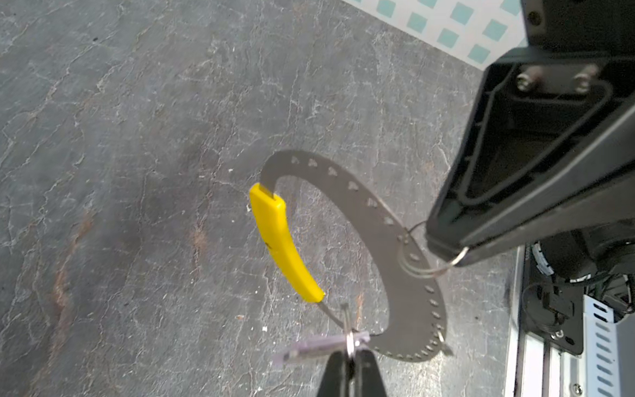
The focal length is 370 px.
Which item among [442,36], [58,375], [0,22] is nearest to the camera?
[58,375]

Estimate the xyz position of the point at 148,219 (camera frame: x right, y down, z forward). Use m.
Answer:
(-0.161, 0.018, 0.372)

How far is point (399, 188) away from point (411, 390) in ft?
0.654

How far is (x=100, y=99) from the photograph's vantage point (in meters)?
0.419

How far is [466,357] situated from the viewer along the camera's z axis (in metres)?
0.364

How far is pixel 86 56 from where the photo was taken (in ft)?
1.442

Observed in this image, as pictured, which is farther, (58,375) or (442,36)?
(442,36)

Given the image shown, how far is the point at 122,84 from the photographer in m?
0.433

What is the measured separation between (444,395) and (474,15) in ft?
1.675

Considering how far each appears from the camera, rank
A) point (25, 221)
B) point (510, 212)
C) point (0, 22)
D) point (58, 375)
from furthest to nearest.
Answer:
point (0, 22) → point (25, 221) → point (58, 375) → point (510, 212)

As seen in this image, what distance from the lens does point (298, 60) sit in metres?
0.498

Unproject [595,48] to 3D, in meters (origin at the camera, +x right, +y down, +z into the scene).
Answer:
(0.094, -0.047, 0.111)

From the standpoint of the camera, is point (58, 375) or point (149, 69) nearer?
point (58, 375)

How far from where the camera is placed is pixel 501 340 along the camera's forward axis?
1.237ft

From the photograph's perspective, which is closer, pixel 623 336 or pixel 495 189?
pixel 495 189

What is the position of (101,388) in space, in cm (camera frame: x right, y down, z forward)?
(-16.5, 13.6, 31.2)

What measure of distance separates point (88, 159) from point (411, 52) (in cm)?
44.9

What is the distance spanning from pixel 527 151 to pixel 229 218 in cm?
31.3

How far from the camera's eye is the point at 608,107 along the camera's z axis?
9.6cm

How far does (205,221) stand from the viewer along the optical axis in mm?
381

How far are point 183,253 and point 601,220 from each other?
0.337 metres

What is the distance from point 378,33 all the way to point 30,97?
0.450m

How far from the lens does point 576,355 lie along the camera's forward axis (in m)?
0.379
